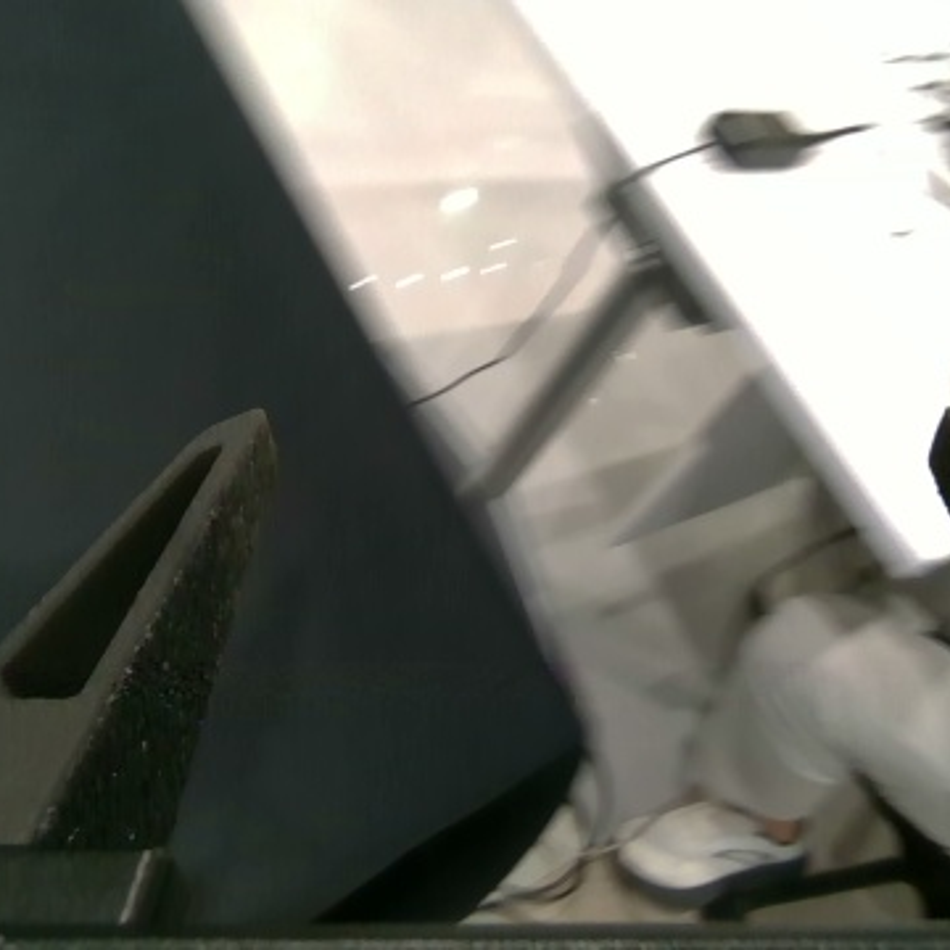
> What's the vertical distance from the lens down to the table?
35.4 cm
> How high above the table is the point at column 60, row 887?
28.2 cm
